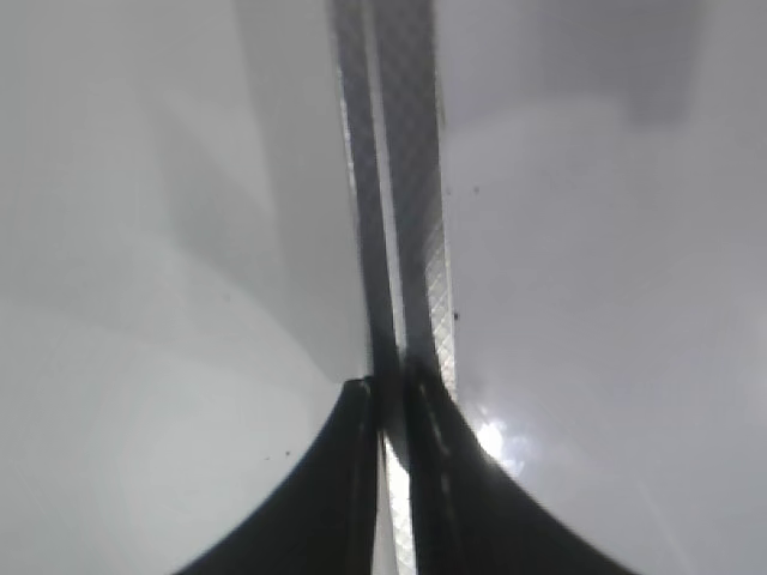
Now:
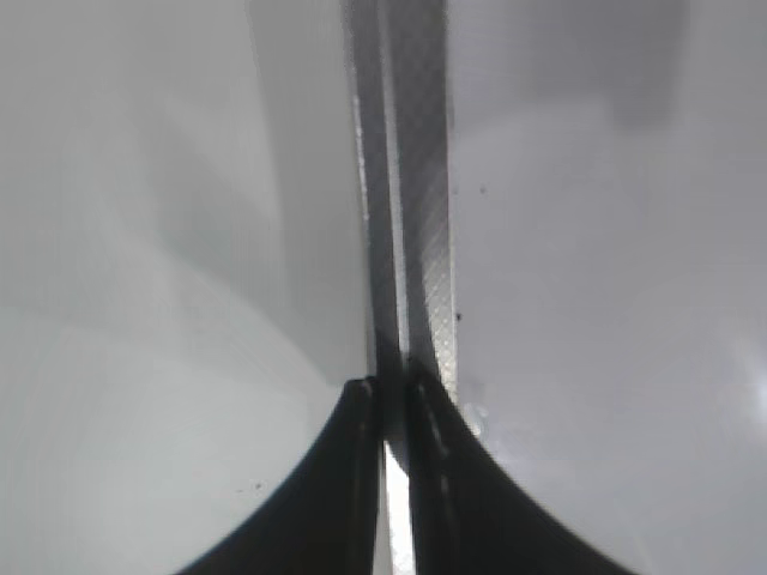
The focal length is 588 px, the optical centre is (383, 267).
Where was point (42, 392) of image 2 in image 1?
[51, 365]
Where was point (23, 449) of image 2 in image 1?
[34, 422]
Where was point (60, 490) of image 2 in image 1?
[72, 462]
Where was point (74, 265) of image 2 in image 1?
[78, 237]
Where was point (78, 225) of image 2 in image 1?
[80, 197]
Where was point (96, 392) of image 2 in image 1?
[104, 365]
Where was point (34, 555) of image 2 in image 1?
[48, 526]
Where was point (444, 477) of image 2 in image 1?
on the gripper
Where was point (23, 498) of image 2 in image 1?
[36, 471]
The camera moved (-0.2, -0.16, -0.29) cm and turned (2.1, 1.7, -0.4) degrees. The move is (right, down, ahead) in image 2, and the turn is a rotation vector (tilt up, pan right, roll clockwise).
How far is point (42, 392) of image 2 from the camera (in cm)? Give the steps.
In image 1: (51, 365)
Lens distortion: small
Without the rotation = (51, 365) rotated by (-2.1, -1.7, 0.4) degrees = (24, 387)
Disparity in x = 24 - 42 = -18 px
Pixels from centre = 24 - 383 = -359 px
Depth = (focal length * move right - pixels from centre * move ahead) / disparity = (588 * (-0.2) - (-359) * (-0.29)) / (-18) = (-117.6 - 104.11) / (-18) = -221.71 / (-18) = 12.3 cm
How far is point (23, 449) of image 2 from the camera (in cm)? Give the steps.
In image 1: (34, 422)
Lens distortion: small
Without the rotation = (34, 422) rotated by (-2.1, -1.7, 0.4) degrees = (5, 446)
Disparity in x = 5 - 23 = -18 px
Pixels from centre = 5 - 383 = -378 px
Depth = (focal length * move right - pixels from centre * move ahead) / disparity = (588 * (-0.2) - (-378) * (-0.29)) / (-18) = (-117.6 - 109.62) / (-18) = -227.22 / (-18) = 12.6 cm
